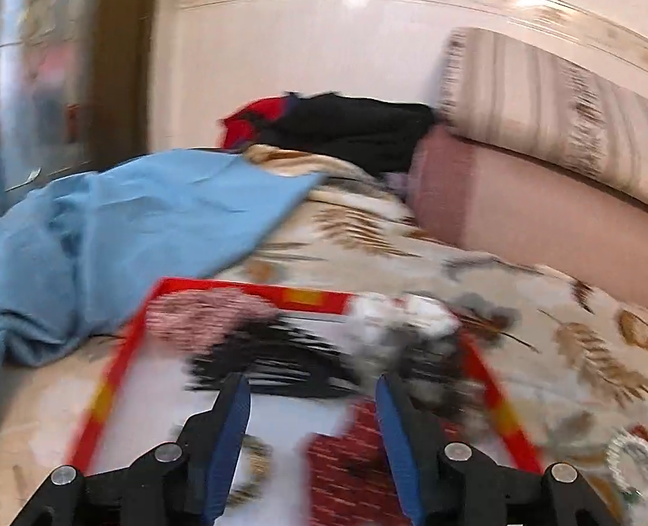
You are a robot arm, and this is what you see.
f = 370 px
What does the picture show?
A two-fingered gripper is over a red-edged tray holding several small items, on a leaf-patterned cloth with a blue cloth, dark clothes and cushions around it.
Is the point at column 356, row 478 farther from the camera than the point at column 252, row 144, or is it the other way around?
The point at column 252, row 144.
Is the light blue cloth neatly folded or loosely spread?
Loosely spread
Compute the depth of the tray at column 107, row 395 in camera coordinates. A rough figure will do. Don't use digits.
Eighteen centimetres.
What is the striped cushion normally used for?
It is normally used for resting or leaning on.
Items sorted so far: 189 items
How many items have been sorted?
189 items
